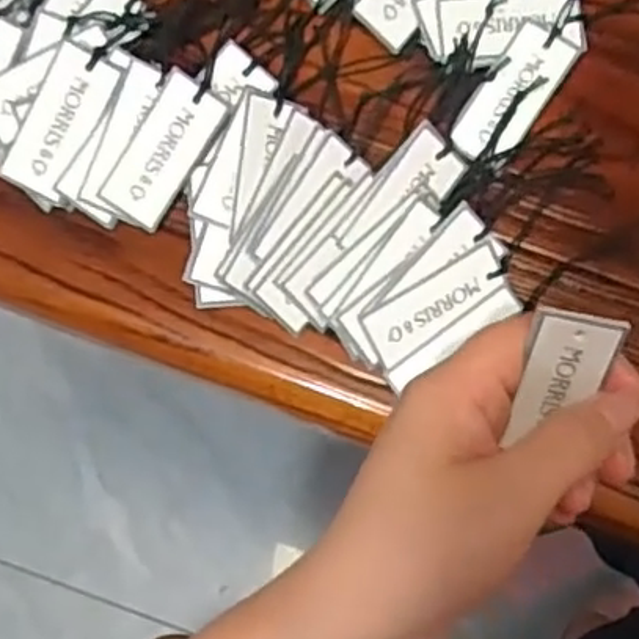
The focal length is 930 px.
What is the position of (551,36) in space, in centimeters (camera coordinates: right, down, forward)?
(9.1, -11.0, 37.9)

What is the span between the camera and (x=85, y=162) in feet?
1.205

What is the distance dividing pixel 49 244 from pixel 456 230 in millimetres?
158

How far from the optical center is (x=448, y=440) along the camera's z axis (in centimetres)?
26.5

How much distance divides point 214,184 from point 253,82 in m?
0.047

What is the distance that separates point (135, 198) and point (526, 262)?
0.501 feet

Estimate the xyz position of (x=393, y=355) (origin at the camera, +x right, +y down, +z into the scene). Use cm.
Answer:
(2.7, 1.4, 34.6)

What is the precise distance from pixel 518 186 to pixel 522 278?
0.039 m

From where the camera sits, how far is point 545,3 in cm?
38.4

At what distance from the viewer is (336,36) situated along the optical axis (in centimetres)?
39.7

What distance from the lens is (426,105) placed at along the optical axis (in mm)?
382

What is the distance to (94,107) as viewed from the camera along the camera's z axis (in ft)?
1.204

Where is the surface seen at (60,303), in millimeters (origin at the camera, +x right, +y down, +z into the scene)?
(-101, -5, 366)

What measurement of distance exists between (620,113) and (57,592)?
850 millimetres

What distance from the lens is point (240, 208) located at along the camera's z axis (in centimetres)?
35.9

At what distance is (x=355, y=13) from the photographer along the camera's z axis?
39.4cm

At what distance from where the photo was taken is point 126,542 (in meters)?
1.033

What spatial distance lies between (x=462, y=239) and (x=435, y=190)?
0.084ft
